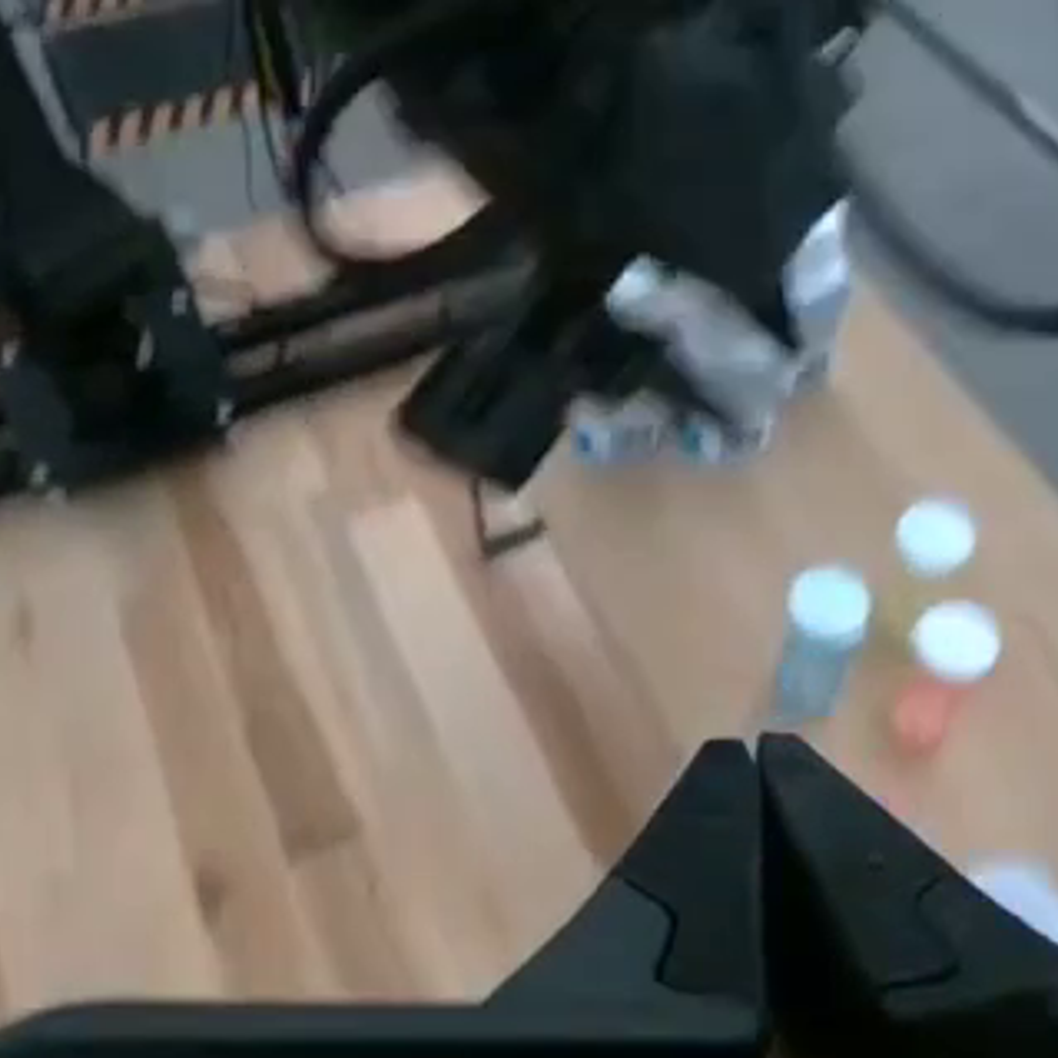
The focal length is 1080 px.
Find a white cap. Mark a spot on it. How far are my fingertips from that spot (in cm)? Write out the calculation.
Where the fingertips would meet: pixel (742, 787), depth ≈ 10.9 cm
White cap: pixel (960, 628), depth ≈ 34.4 cm
Forward = object depth - fingertip depth = 34.4 - 10.9 = 23.5 cm
Right of the fingertips ≈ 9.2 cm
Down from the fingertips ≈ -1.1 cm
Straight-line distance = √(forward² + right² + down²) = √(23.5² + 9.2² + (-1.1)²) = 25.3 cm
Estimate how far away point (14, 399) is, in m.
0.619
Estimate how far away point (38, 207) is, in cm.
52.3
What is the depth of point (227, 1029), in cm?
3.5
